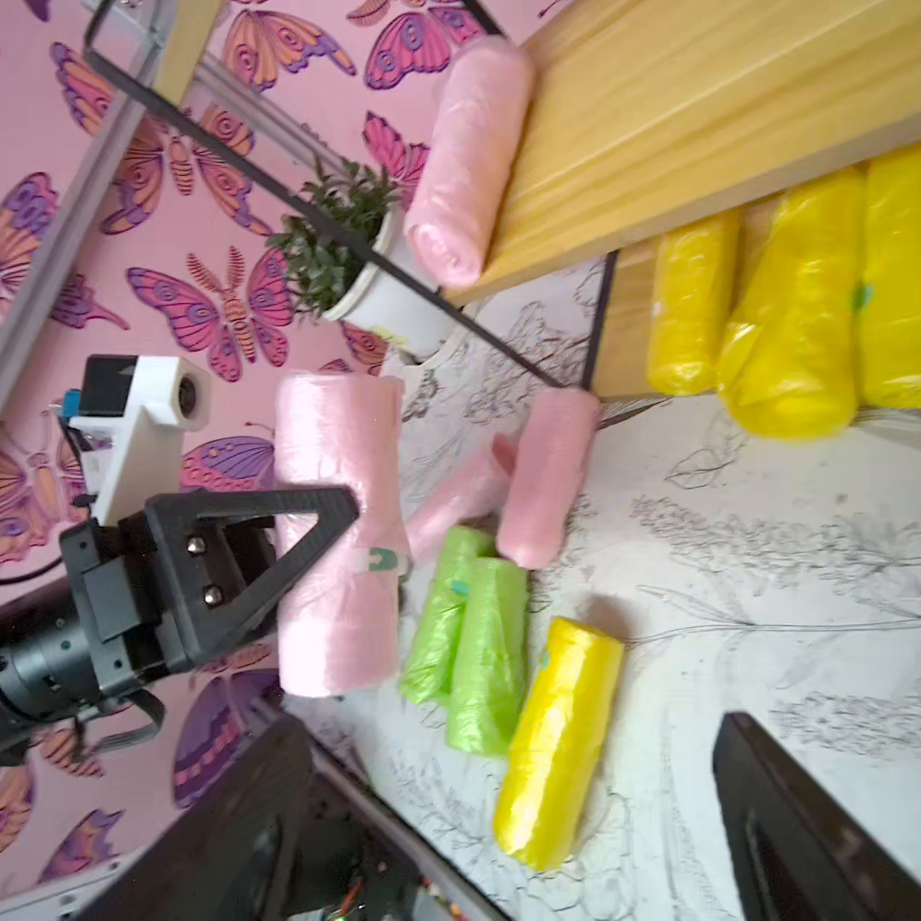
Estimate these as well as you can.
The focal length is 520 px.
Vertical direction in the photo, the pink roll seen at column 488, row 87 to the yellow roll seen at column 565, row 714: down.
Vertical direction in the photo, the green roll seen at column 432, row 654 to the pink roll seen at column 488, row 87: up.
